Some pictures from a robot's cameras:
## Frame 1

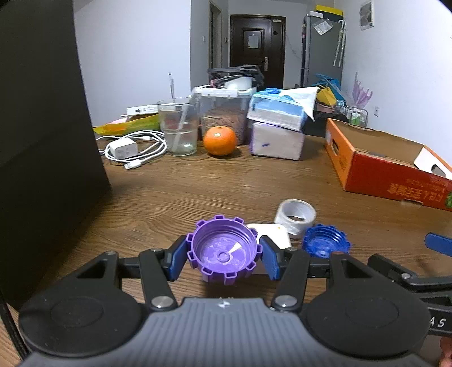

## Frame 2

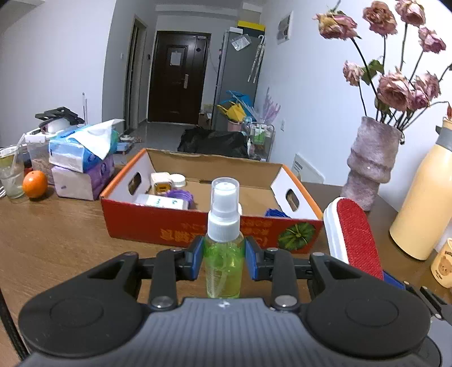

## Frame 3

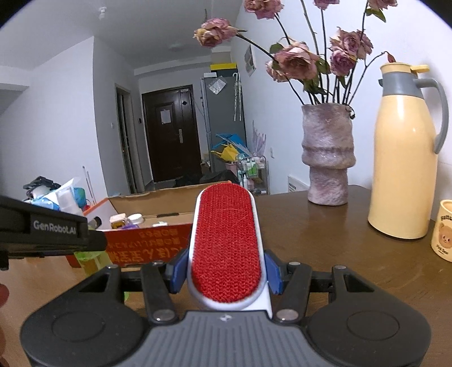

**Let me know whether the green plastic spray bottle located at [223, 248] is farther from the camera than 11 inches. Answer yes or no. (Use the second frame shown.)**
No.

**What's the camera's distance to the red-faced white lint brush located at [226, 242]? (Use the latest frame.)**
Its depth is about 5.5 inches.

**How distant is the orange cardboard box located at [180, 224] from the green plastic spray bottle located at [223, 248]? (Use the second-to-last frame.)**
About 6.3 inches, straight-line.

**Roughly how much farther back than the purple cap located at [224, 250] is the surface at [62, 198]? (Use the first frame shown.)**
It's 2.4 inches deeper.

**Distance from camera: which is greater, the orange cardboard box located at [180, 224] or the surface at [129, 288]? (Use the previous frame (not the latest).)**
That would be the orange cardboard box located at [180, 224].

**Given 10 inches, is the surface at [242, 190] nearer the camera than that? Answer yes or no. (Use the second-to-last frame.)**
No.

